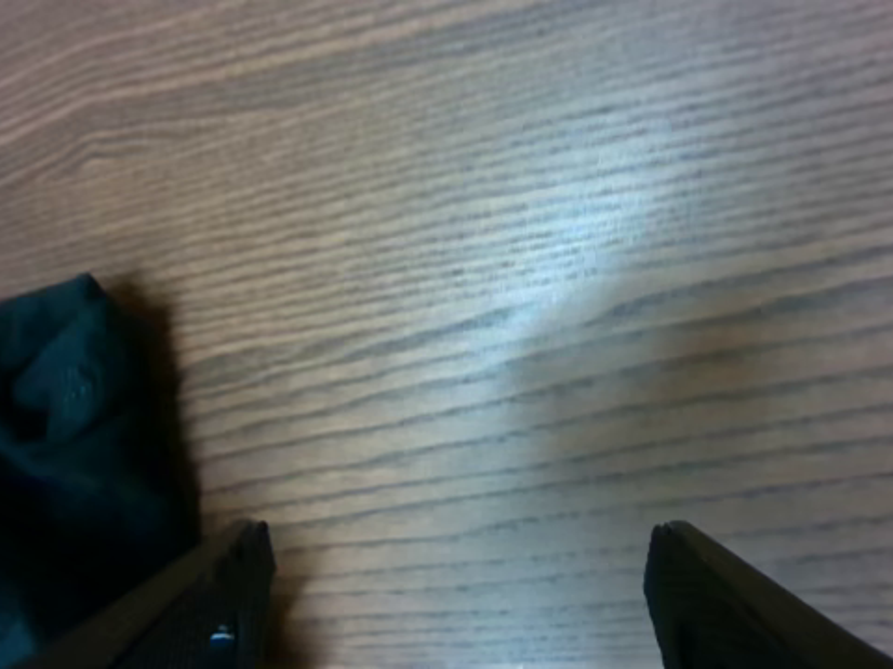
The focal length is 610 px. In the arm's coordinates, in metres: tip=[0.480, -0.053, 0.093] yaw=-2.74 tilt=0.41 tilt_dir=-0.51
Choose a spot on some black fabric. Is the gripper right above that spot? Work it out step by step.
Black fabric: pixel (30, 517)
Spot straight below the gripper: (541, 410)
Offset right in the image ~ -0.178 m
Offset up in the image ~ -0.045 m
Image right, in the arm's axes = (cos(yaw), sin(yaw)) = (cos(-2.74), sin(-2.74)) = (-0.920, -0.391)
Image up, in the arm's axes = (-sin(yaw), cos(yaw)) = (0.391, -0.920)
Move = offset right * image right + offset up * image up = -0.178 * (-0.920, -0.391) + (-0.045) * (0.391, -0.920) = (0.146, 0.111) m
Goal = tip + move = (0.480, -0.053) + (0.146, 0.111) = (0.626, 0.058) m
Length of the move = sqrt(0.146**2 + 0.111**2) = 0.183 m
Lined up (within 0.02 m)? 0.183 >= 0.02, so no
